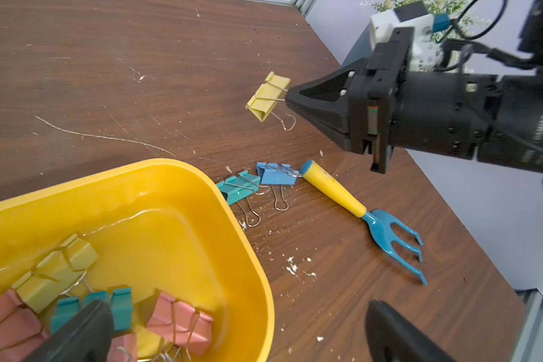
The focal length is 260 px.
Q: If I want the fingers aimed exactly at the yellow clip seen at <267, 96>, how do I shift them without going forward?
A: 36 mm to the right, then 10 mm up
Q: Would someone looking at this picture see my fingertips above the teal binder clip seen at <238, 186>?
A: No
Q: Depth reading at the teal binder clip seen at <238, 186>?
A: Around 299 mm
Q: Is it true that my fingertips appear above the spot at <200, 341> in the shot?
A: Yes
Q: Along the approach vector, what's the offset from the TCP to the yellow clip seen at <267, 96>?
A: Around 225 mm
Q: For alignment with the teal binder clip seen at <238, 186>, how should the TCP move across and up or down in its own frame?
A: 4 mm to the right, then 78 mm down
